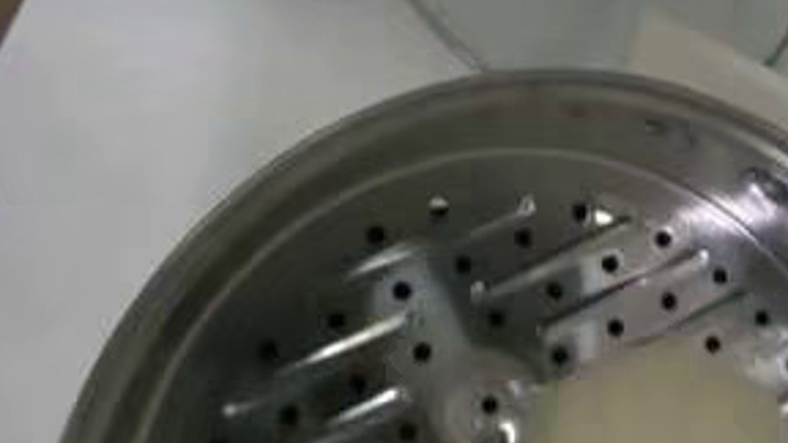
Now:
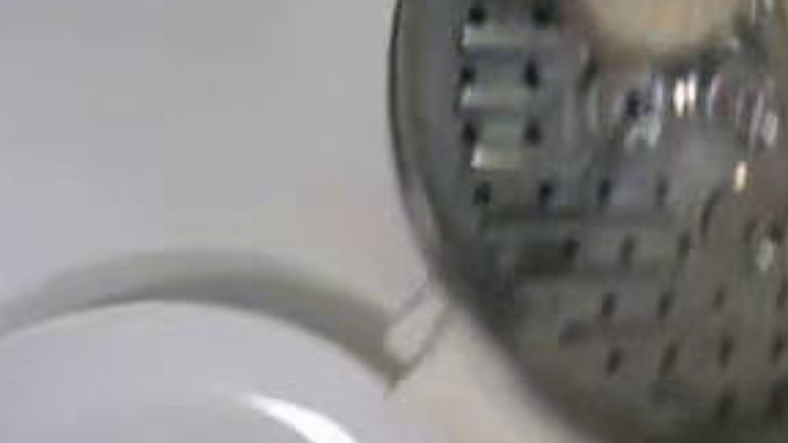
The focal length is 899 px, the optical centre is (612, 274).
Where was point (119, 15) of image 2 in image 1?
out of view
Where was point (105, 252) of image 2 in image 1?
out of view
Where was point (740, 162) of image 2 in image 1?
out of view
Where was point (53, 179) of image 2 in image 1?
out of view
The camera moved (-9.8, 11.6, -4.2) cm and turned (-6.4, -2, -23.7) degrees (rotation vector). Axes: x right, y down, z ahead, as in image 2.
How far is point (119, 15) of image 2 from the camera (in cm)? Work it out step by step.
Same point in image 1: out of view, so can't triangulate
Estimated depth ≈ 43.9 cm
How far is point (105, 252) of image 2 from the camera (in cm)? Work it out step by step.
Same point in image 1: out of view, so can't triangulate
Estimated depth ≈ 44.8 cm
